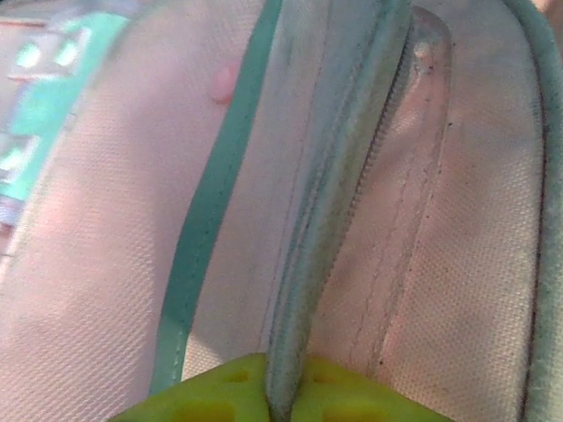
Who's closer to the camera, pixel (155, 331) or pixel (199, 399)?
Comparing pixel (155, 331) with pixel (199, 399), the nearer to the camera is pixel (199, 399).

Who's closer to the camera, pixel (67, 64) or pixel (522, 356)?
Comparing pixel (67, 64) with pixel (522, 356), the nearer to the camera is pixel (522, 356).

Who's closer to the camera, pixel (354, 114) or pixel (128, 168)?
Comparing pixel (354, 114) with pixel (128, 168), the nearer to the camera is pixel (354, 114).

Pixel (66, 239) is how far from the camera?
Relative to the camera, pixel (66, 239) sits at a depth of 14.9 cm.

